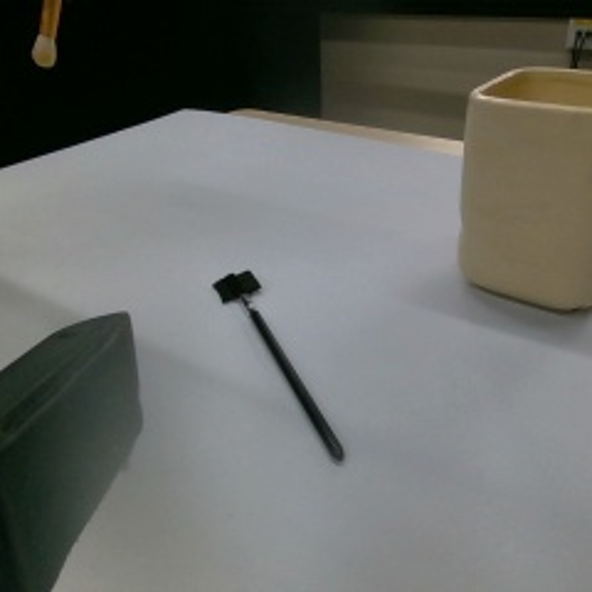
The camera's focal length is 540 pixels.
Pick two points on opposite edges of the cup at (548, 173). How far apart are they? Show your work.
True span ≈ 13.2 cm
Opposite edges: (520, 299), (572, 70)
Span in pixels = √((572 − 520)² + (299 − 70)²) = 235 px
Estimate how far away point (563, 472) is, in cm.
20.7
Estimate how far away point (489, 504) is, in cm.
19.8
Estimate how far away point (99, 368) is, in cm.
6.9
